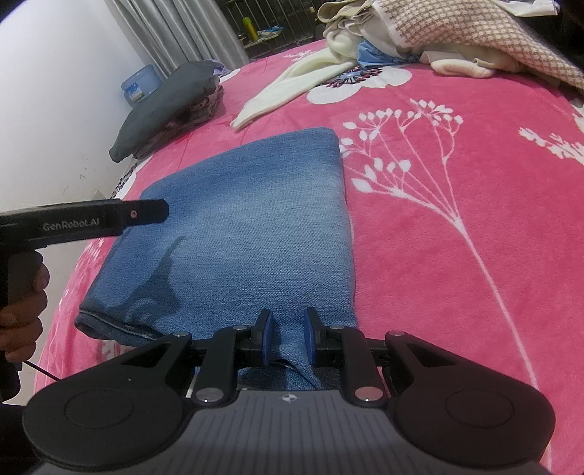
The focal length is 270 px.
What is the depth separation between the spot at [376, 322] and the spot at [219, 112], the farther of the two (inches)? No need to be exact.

Around 16 inches

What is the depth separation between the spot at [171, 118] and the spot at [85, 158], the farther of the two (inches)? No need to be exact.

Around 22 inches

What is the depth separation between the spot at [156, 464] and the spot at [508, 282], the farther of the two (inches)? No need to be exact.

Around 4 inches

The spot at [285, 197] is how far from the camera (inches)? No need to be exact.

Around 8 inches

